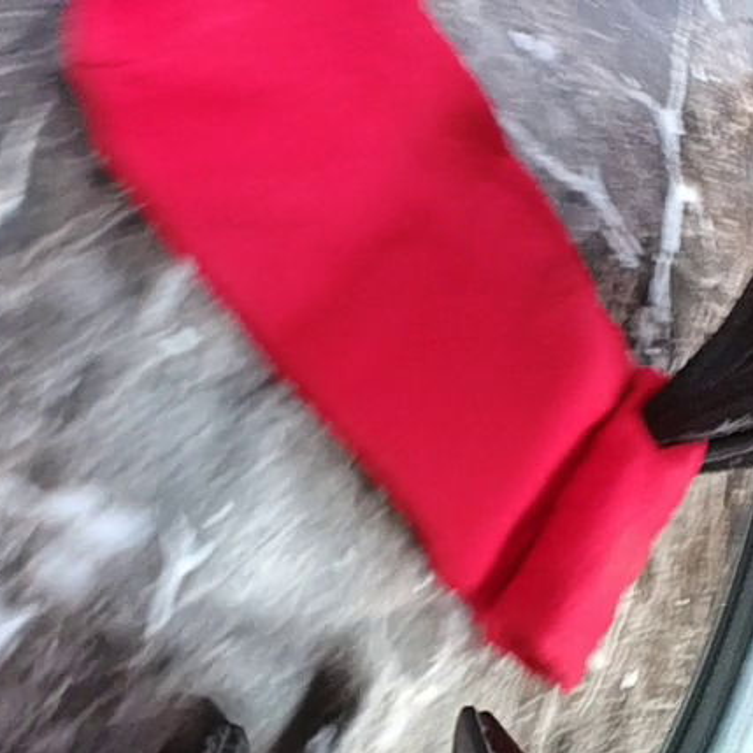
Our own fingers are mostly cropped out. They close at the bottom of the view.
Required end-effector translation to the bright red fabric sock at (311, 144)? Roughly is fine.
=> The bright red fabric sock is 1 cm to the left, 9 cm up and 5 cm forward.
